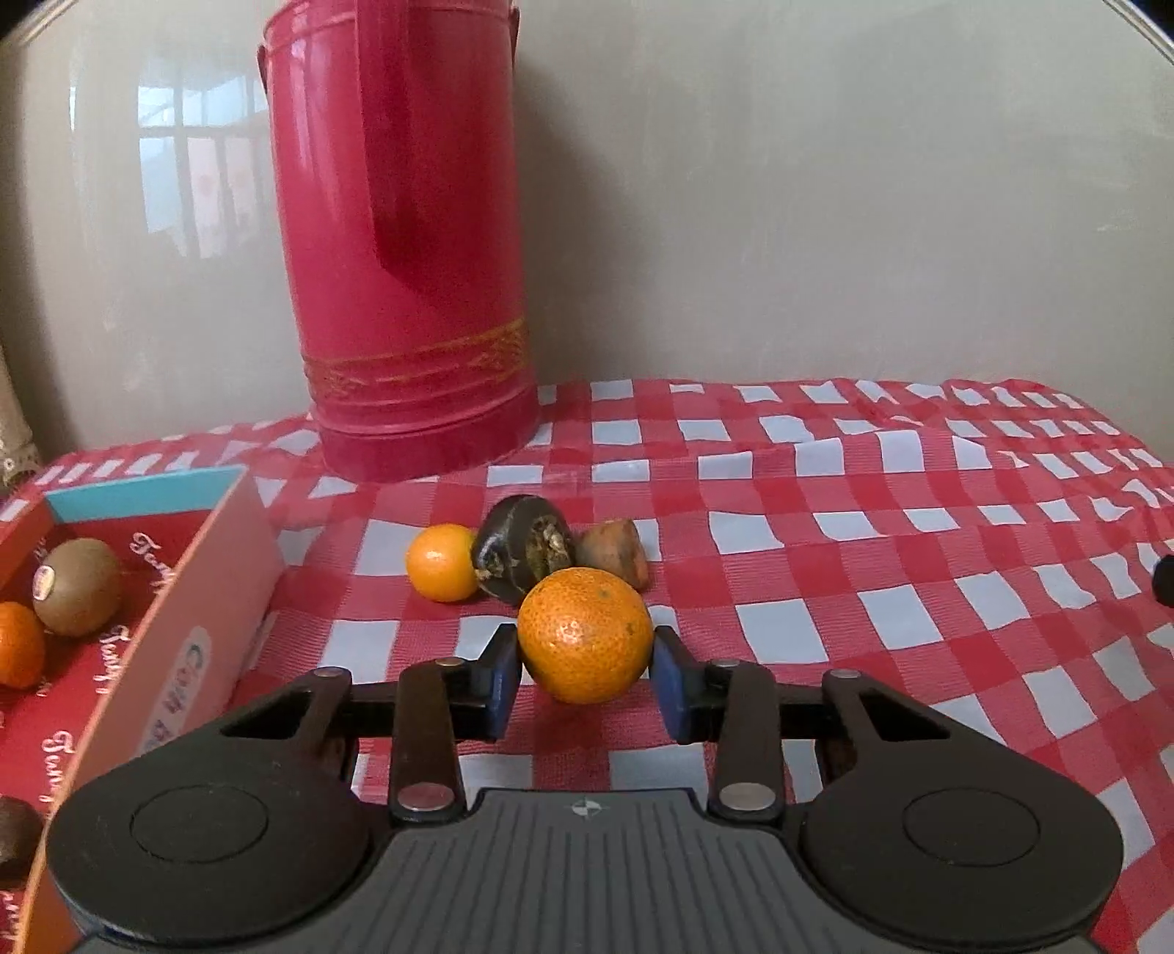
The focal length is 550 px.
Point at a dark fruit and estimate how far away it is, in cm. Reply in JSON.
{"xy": [523, 551], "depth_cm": 20.0}
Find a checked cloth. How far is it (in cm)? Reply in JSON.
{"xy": [880, 557], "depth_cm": 23.3}
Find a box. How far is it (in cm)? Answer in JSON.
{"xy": [219, 587], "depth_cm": 17.5}
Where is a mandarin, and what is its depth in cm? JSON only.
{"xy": [585, 635], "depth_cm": 13.1}
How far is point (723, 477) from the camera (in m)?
0.288
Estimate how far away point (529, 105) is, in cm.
31.9
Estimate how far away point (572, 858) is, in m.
0.051
